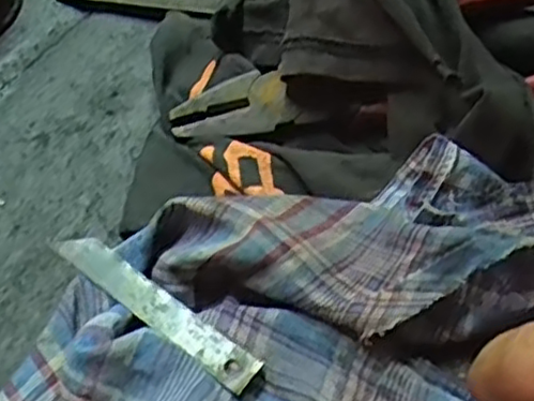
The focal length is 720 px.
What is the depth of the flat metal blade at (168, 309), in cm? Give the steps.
Endpoints: (64, 240), (252, 381)
Actual size ≈ 8.0 cm
Apparent size = √((252 - 64)² + (381 - 240)²) = 235 px
Depth = focal length · actual size / apparent size = 720 · 8.0 / 235 = 24.5 cm
